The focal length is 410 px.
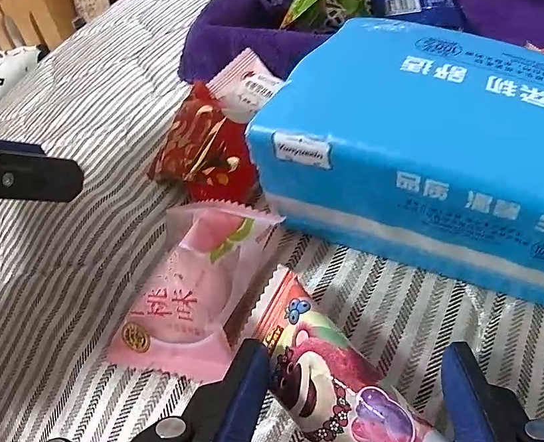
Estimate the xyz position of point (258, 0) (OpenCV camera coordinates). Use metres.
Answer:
(-0.015, -0.147, 0.247)

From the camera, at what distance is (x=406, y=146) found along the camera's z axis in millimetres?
105

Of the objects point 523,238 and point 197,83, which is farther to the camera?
point 197,83

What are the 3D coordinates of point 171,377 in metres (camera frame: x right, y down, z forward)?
(-0.039, 0.056, 0.141)

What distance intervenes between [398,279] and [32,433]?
6.59 inches

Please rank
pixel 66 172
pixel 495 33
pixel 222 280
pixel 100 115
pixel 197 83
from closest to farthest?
pixel 222 280 → pixel 66 172 → pixel 197 83 → pixel 495 33 → pixel 100 115

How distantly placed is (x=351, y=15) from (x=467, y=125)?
145mm

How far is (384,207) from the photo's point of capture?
0.121 metres

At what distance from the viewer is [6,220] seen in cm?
22.2

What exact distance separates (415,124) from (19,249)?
21.2 centimetres

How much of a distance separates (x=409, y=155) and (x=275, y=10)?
0.657ft

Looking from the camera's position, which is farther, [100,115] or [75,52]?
[75,52]

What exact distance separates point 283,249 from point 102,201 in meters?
0.107

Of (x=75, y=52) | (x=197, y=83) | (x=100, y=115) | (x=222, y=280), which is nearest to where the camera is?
(x=222, y=280)

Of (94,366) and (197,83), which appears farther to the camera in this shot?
(197,83)

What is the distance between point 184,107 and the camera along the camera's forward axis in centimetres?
18.8

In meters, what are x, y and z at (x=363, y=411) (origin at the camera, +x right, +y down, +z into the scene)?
(0.021, 0.046, 0.090)

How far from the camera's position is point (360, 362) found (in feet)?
0.338

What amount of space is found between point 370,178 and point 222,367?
2.88 inches

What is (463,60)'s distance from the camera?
4.75 inches

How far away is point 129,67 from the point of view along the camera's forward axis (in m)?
0.304

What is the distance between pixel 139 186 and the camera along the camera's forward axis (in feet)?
0.683

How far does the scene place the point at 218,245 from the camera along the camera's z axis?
0.138 metres
